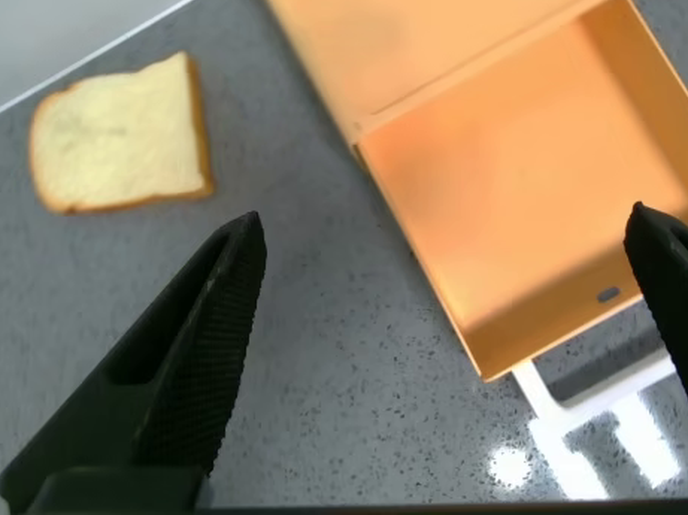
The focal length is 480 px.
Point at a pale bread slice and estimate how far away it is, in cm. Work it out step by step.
Location: (120, 135)
Opposite edges: (29, 150), (202, 122)
Span in pixels = √((202 - 29)² + (150 - 122)²) = 175 px
Actual span ≈ 13.7 cm
Distance = focal length · actual span / span in pixels = 480 · 13.7 / 175 = 37.6 cm
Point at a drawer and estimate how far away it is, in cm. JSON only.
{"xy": [566, 187], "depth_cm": 35.1}
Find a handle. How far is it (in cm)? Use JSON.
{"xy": [615, 391], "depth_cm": 30.4}
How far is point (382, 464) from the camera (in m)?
0.338
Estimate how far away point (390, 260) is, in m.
0.355
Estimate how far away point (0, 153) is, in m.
0.390
